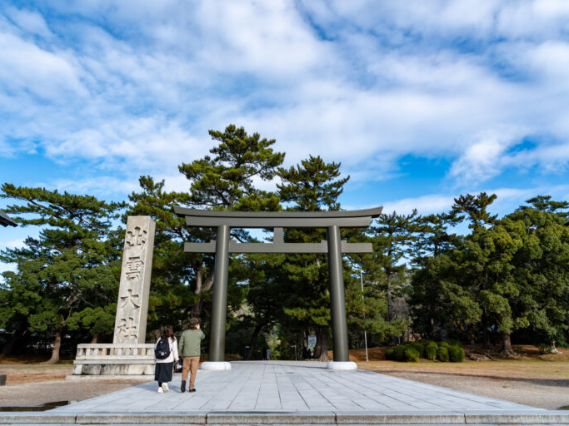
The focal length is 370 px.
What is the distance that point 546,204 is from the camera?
122 ft

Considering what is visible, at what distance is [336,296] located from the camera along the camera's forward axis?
43.3ft

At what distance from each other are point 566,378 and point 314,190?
14.7 meters

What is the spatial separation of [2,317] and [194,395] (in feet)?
80.8

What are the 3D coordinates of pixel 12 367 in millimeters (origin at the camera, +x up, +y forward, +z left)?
(-7784, 18438, 13728)

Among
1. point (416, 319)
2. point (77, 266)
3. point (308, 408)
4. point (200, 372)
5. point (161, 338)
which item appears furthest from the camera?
point (416, 319)

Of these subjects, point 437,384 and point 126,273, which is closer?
point 437,384

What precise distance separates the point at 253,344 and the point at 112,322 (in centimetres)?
1034

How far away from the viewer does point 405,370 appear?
587 inches

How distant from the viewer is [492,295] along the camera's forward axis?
23495 mm

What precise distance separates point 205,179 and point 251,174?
3.62 meters

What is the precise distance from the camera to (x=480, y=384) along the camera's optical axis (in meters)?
9.32

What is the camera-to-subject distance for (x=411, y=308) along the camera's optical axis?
107 ft

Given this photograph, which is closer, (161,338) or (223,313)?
(161,338)

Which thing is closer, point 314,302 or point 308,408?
point 308,408

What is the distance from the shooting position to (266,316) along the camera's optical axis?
27.2 metres

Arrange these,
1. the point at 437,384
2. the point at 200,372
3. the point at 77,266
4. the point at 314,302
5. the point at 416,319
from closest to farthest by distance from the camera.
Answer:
the point at 437,384, the point at 200,372, the point at 314,302, the point at 77,266, the point at 416,319

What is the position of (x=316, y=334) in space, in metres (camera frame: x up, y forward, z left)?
(-8.30, 25.26, -2.20)

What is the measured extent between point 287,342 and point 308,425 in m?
33.5

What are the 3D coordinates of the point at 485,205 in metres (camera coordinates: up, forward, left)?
(0.66, 31.15, -16.70)

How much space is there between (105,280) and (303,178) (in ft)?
48.5

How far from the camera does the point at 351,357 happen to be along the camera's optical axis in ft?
86.1

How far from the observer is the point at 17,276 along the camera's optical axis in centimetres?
2428
